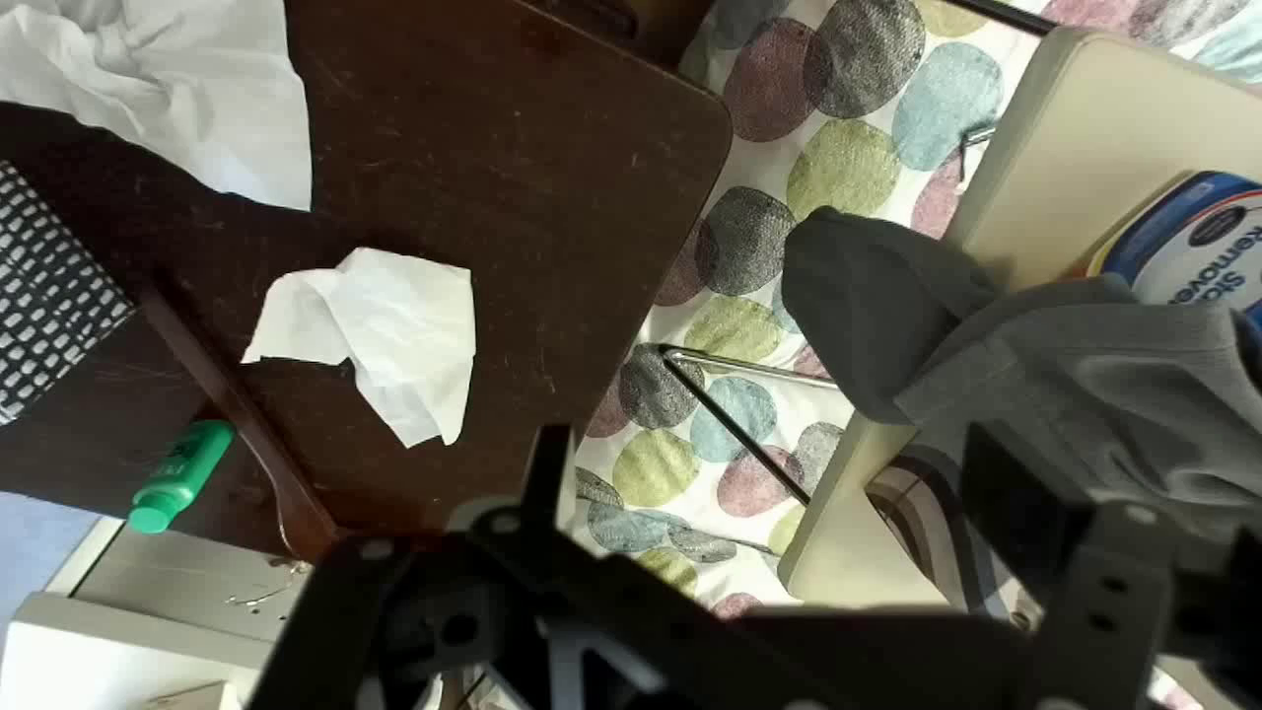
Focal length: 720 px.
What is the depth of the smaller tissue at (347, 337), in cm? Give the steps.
Actual size: about 14.1 cm
Opposite edges: (259, 317), (472, 367)
Apparent size = sqrt((472 - 259)^2 + (367 - 317)^2) = 219 px
Distance from the camera = focal length * actual size / apparent size = 720 * 14.1 / 219 = 46.4 cm
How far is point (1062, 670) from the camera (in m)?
0.075
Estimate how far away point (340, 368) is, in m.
0.533
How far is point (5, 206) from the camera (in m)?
0.426
